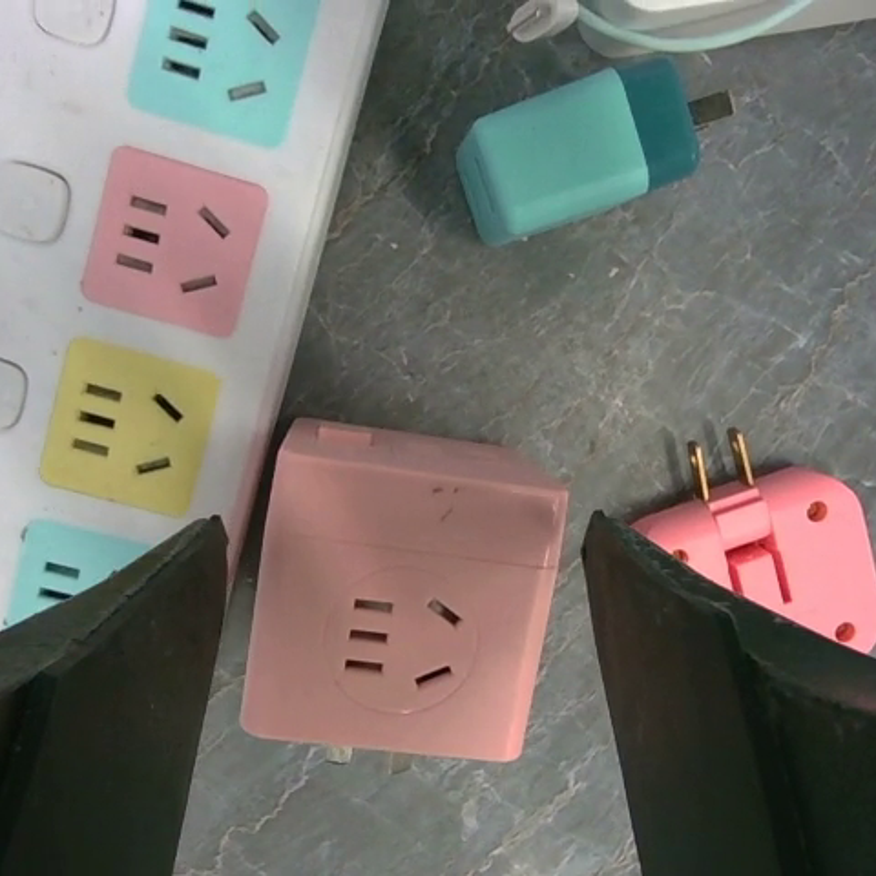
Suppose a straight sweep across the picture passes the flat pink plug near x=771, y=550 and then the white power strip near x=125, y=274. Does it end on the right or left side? Left.
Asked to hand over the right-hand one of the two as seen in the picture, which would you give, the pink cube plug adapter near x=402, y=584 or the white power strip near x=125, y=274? The pink cube plug adapter.
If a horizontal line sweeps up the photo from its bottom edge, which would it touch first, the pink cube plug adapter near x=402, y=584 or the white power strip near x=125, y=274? The pink cube plug adapter.
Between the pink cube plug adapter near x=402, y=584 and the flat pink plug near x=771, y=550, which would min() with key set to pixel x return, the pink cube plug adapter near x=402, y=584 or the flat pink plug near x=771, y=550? The pink cube plug adapter.
